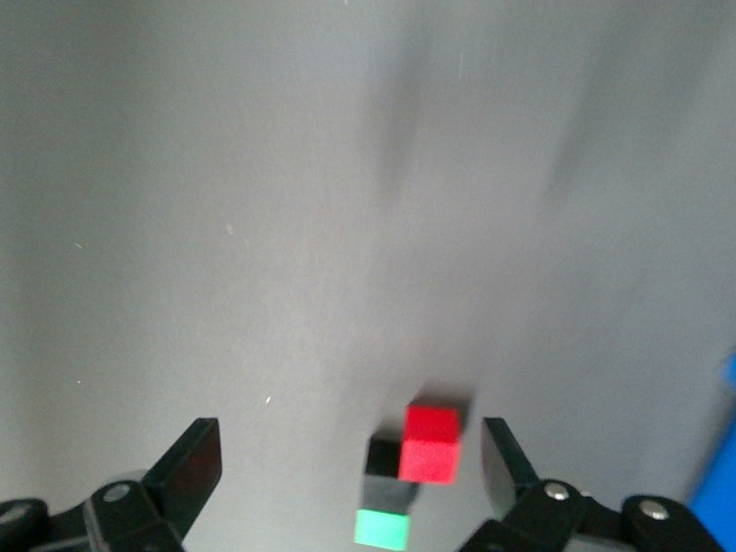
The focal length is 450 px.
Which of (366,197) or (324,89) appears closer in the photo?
(324,89)

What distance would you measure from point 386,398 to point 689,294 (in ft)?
0.671

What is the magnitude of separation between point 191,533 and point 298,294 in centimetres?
25.8

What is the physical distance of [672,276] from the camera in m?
0.266

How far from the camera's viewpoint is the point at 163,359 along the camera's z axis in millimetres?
320

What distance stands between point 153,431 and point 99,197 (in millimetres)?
185

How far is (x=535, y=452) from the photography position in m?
0.325

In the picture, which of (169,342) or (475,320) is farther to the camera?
(169,342)

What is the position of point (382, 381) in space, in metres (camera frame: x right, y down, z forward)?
(0.008, 0.073, 0.316)

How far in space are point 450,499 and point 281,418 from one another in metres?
0.147

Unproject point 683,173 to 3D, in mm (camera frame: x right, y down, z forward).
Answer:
(172, -58, 243)

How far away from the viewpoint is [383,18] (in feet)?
0.750

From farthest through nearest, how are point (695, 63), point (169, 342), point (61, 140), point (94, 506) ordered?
point (169, 342) > point (61, 140) > point (695, 63) > point (94, 506)

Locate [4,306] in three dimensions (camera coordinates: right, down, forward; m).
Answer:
(-0.262, 0.020, 0.314)

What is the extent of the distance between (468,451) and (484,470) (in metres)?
0.198

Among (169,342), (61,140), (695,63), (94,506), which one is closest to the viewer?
(94,506)

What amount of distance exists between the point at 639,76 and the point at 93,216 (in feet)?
1.077

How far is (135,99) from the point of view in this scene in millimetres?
255

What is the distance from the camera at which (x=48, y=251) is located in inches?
11.62

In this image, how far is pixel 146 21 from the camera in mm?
239

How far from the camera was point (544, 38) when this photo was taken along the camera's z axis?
0.740ft

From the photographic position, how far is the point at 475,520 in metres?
0.352

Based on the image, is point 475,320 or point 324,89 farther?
point 475,320
